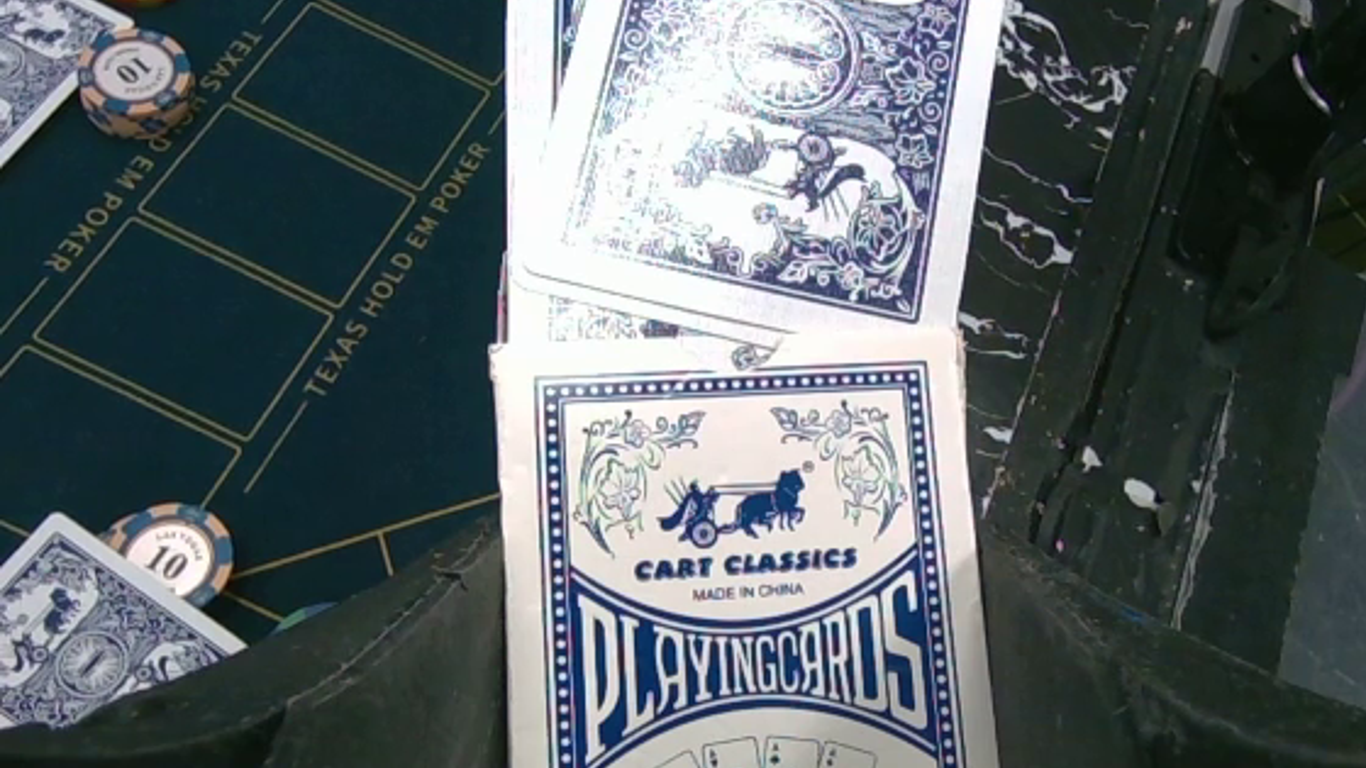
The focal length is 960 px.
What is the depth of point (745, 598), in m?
0.127
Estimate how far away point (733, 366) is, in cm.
13.3
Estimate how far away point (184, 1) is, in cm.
40.9
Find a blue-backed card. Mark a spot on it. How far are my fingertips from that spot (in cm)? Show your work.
Where the fingertips would meet: at (750, 536), depth ≈ 14.9 cm
Blue-backed card: at (772, 120), depth ≈ 14.2 cm
Ahead = object depth - fingertip depth = 14.2 - 14.9 = -0.7 cm
Right of the fingertips ≈ 0.3 cm
Down from the fingertips ≈ -6.3 cm
Straight-line distance = sqrt(ahead^2 + right^2 + down^2) = sqrt((-0.7)^2 + 0.3^2 + (-6.3)^2) = 6.3 cm
